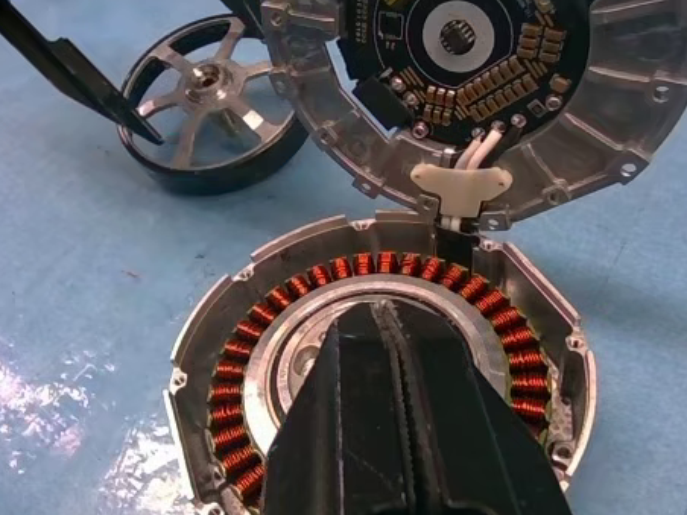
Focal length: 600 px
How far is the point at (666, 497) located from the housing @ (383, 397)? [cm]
Approx. 10.9 cm
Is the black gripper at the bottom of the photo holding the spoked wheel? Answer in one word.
No
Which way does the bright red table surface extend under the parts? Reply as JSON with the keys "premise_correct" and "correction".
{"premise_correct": false, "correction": "The surface under the parts is blue, not bright red."}
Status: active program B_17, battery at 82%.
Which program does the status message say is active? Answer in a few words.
Program B_17
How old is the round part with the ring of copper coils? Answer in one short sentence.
I can't tell its age from the photo.
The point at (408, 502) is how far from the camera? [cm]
Approx. 6.1 cm
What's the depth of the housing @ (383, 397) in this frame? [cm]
Approx. 7.2 cm
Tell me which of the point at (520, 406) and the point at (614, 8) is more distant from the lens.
The point at (520, 406)
